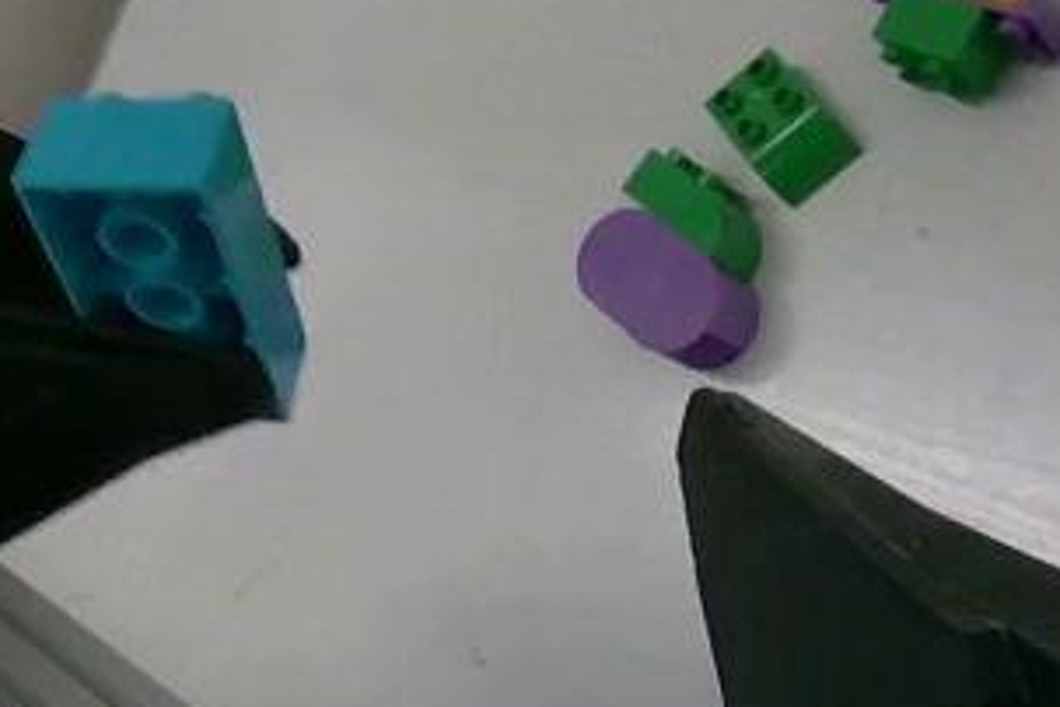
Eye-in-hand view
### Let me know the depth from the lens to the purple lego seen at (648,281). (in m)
0.482 m.

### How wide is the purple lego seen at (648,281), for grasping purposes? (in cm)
3.6 cm.

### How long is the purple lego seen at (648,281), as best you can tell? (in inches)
2.7 in.

